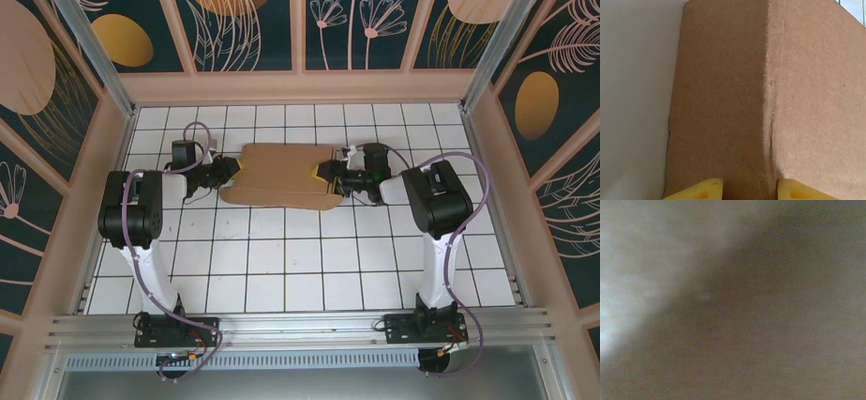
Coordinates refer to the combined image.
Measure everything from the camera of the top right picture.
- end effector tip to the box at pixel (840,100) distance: 6.0 centimetres
